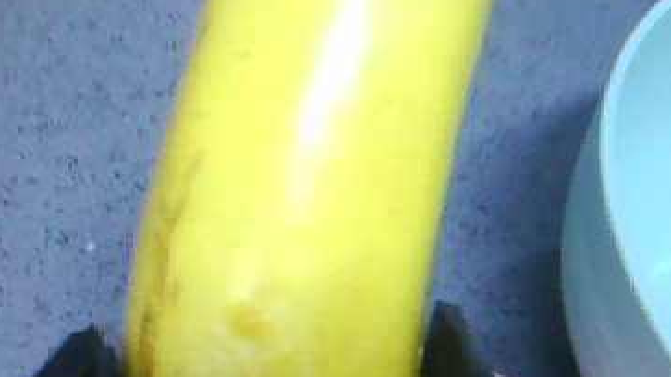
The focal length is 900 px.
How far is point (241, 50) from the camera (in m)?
0.106
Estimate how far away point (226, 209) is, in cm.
10.1
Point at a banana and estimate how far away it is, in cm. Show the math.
Pixel: (278, 292)
Edge pixels: (142, 224), (432, 261)
Size in pixels = sqrt((432 - 142)**2 + (261 - 224)**2) = 292 px
True size ~ 3.5 cm
Depth = focal length * true size / size in pixels = 900 * 3.5 / 292 = 10.8 cm
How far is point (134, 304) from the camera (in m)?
0.109
